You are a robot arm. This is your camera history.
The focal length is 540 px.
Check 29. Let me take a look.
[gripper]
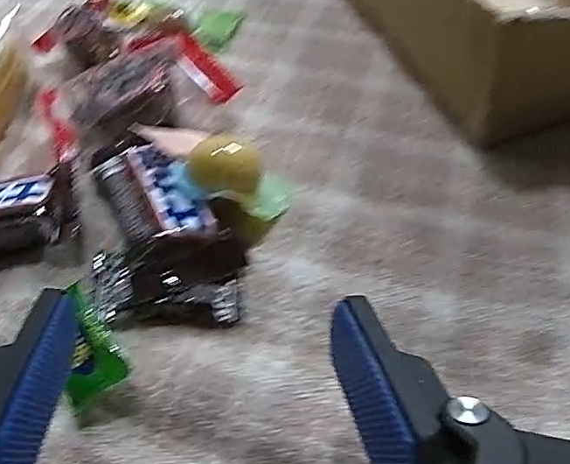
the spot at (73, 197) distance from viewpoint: 19.7 cm.
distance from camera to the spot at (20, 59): 24.9 cm.
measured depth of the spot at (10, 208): 18.3 cm.
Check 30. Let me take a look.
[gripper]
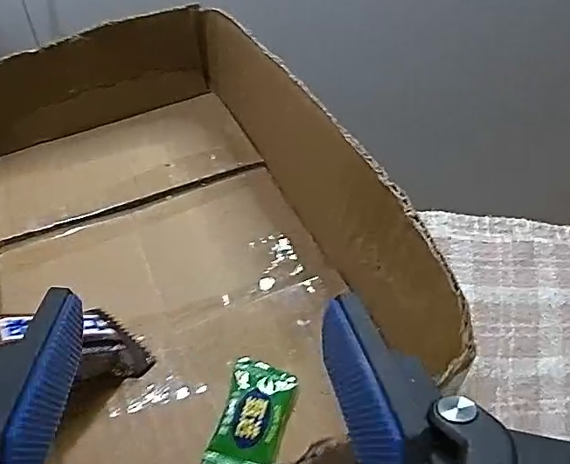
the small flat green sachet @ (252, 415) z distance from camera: 19.0 cm.
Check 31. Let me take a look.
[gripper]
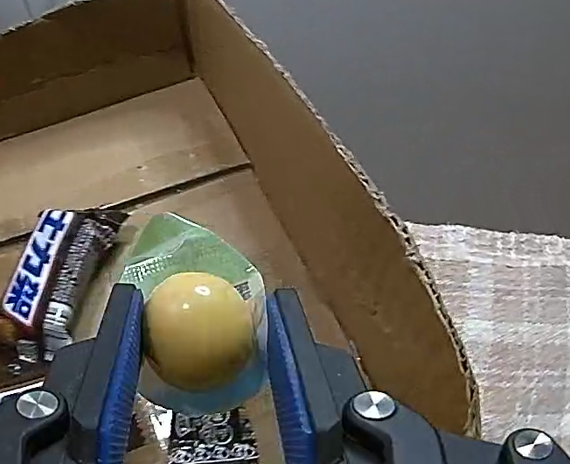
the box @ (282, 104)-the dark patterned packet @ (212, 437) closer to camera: The dark patterned packet.
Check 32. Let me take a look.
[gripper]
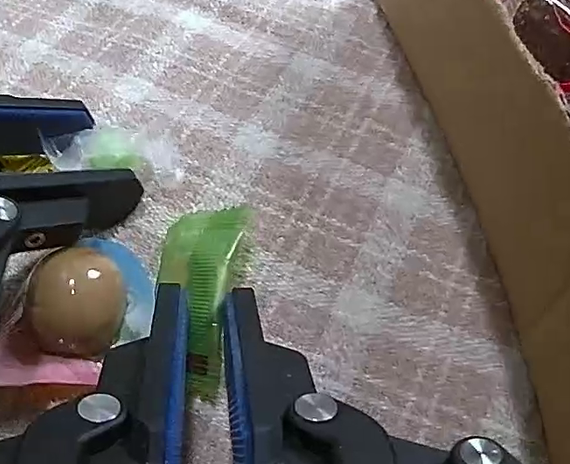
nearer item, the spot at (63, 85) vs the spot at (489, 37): The spot at (489, 37).
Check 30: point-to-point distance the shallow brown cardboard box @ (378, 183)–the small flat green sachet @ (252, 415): 9.8 cm.
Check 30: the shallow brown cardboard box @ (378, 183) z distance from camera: 20.2 cm.
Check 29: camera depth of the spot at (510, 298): 17.5 cm.
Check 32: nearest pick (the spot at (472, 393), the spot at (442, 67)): The spot at (472, 393).
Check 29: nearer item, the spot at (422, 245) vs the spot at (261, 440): The spot at (261, 440).
